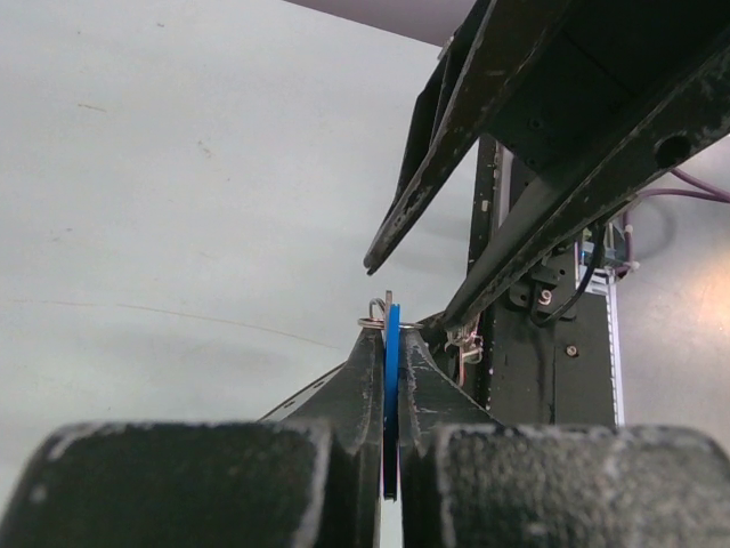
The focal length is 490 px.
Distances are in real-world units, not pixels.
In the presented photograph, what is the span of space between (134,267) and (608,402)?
0.425m

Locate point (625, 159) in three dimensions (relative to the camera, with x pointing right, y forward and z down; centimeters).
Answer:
(7.0, 12.7, -3.1)

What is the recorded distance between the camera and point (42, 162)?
455 mm

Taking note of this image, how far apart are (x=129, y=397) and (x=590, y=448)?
396mm

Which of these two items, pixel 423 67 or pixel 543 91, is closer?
pixel 543 91

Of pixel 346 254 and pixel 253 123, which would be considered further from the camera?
pixel 253 123

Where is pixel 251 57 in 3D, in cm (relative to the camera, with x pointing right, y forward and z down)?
(-12.7, 56.2, -24.4)

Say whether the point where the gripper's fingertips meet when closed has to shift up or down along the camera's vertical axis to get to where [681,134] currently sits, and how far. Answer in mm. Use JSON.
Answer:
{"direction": "up", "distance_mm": 55}

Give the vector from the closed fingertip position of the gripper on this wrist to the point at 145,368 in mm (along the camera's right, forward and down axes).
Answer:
(-175, 235, 52)

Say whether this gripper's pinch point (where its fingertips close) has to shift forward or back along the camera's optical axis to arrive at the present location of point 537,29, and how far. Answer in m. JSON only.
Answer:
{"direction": "back", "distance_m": 0.027}

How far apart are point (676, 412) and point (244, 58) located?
1.885 feet

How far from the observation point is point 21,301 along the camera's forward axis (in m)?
0.394

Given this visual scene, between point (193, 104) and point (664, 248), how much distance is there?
0.530m

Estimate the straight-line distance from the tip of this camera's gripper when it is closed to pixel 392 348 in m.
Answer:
0.033

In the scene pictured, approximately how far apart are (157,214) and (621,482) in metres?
0.468

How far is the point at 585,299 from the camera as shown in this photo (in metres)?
0.470

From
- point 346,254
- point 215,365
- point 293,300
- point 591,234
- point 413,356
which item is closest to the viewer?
point 413,356

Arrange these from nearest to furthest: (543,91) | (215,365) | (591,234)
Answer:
(543,91) → (215,365) → (591,234)

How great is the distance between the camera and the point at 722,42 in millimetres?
111

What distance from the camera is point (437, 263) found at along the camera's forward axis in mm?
472

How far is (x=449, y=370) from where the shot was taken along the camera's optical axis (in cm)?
42.0

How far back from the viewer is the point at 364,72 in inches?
22.89

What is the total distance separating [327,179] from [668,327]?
0.375m

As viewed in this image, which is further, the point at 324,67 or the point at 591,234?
the point at 324,67

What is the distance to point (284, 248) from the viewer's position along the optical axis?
1.485ft

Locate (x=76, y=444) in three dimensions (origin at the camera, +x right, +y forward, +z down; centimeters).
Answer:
(-2.0, 3.5, 1.2)

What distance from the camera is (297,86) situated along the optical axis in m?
0.552
